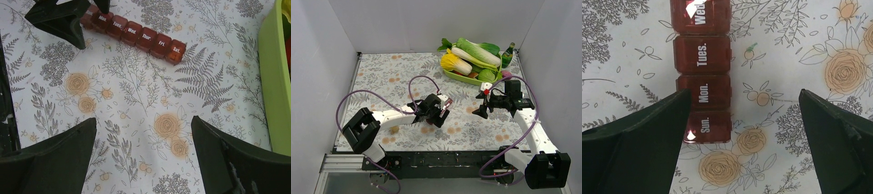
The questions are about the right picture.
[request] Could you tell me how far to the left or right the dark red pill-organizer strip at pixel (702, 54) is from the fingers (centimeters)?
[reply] left: 3.0
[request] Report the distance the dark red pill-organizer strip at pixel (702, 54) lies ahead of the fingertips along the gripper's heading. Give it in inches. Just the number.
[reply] 0.8
